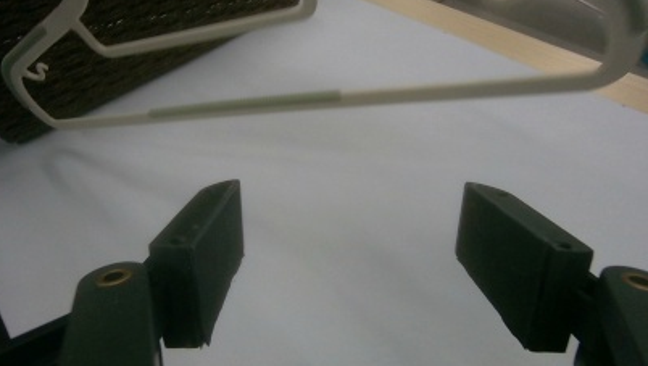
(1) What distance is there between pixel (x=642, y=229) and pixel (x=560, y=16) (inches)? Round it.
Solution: Estimated: 76 in.
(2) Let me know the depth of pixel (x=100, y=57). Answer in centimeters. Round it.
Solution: 33 cm.
